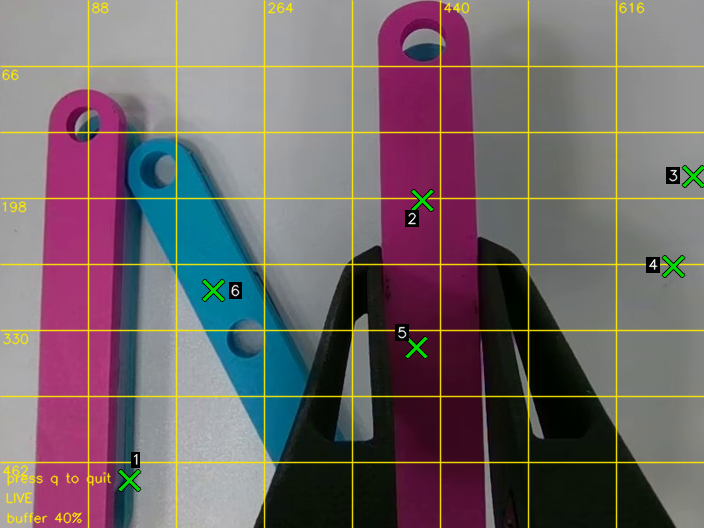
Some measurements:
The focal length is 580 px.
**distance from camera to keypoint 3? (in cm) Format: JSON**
{"answer_cm": 14.7}

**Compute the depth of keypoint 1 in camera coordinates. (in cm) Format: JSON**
{"answer_cm": 15.7}

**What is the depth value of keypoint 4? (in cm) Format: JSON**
{"answer_cm": 14.5}

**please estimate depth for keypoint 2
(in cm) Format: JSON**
{"answer_cm": 12.4}

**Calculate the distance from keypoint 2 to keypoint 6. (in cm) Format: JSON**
{"answer_cm": 6.2}

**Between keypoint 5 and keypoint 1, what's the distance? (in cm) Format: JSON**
{"answer_cm": 9.2}

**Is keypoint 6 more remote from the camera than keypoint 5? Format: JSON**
{"answer": true}

